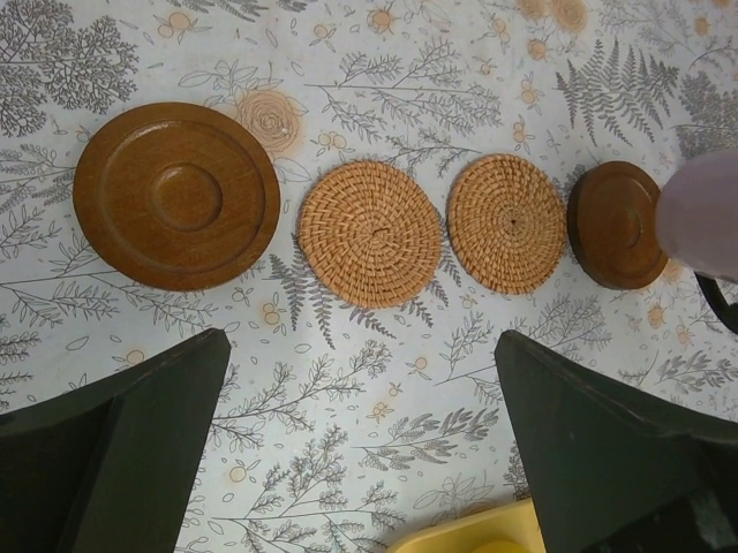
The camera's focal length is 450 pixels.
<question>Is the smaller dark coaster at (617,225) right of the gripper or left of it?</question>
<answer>Right.</answer>
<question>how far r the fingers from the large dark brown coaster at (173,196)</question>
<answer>16.7 cm.</answer>
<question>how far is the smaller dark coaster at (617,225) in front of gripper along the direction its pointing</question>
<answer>19.6 cm.</answer>
